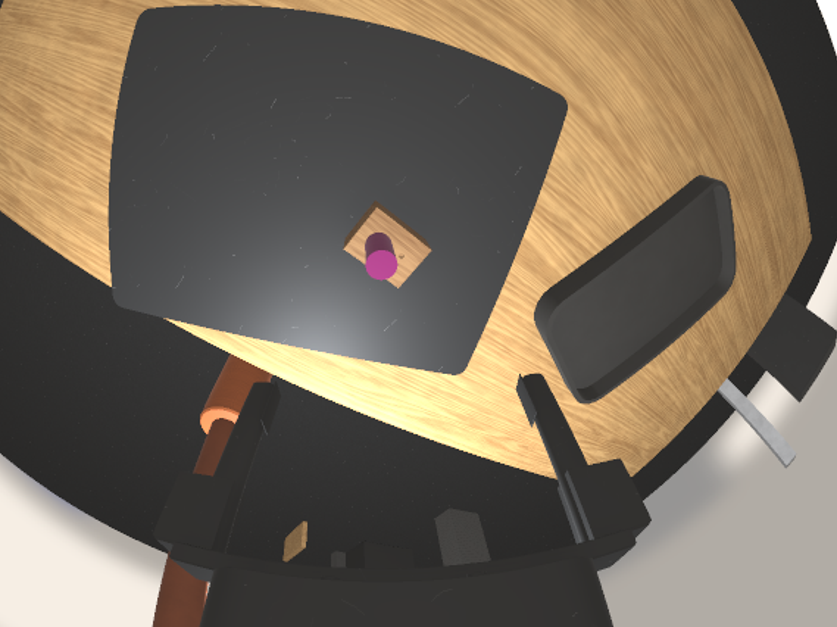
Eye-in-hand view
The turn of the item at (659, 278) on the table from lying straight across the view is 34 degrees.
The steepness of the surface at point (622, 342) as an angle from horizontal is 0 degrees.
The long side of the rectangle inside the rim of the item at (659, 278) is 37.8 cm.
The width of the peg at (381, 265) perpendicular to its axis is 2.7 cm.
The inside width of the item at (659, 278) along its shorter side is 20.8 cm.
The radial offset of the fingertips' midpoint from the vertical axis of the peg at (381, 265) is 0.5 cm.
